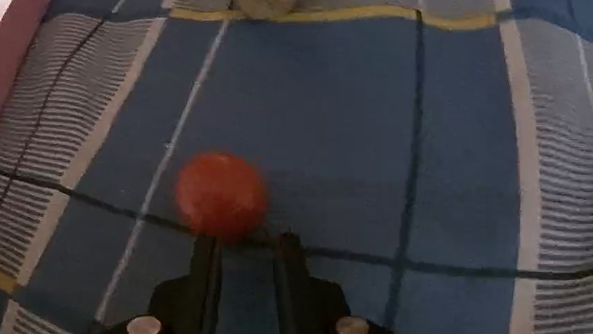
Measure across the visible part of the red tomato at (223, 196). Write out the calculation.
Real span ≈ 3.0 cm
Opposite edges: (176, 184), (267, 207)
Span in the image = √((267 - 176)² + (207 - 184)²) = 94 px
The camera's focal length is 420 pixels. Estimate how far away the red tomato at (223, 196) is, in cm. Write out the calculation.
Distance = focal length · real span / span in the image = 420 · 3.0 / 94 = 13.4 cm
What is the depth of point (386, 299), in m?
0.114
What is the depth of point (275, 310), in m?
0.121
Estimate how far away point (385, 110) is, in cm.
15.2
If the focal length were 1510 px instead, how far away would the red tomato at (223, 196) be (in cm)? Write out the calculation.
Distance = focal length · real span / span in the image = 1510 · 3.0 / 94 = 48.2 cm
